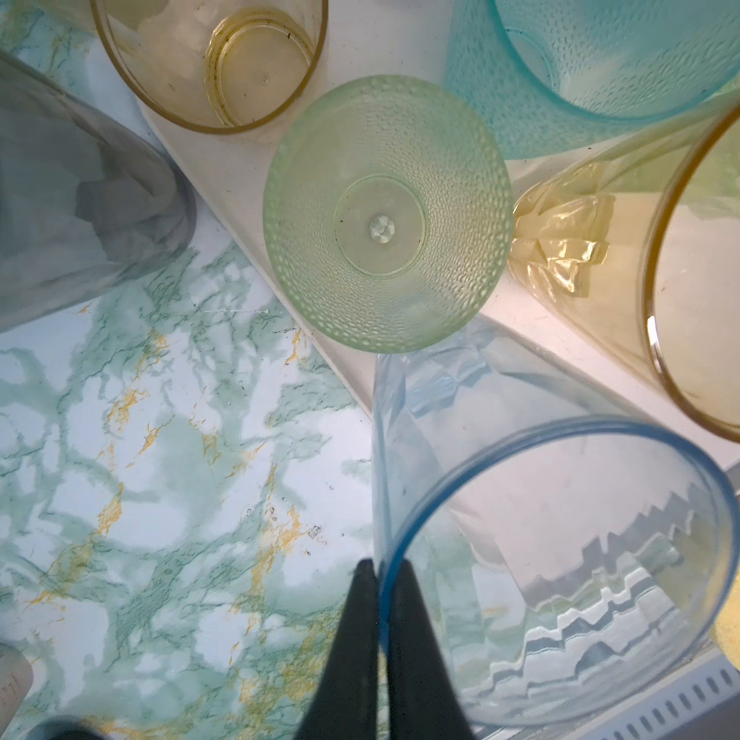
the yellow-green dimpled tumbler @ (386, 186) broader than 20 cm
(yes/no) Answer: No
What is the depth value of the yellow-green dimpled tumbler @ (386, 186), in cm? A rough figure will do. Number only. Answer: 12
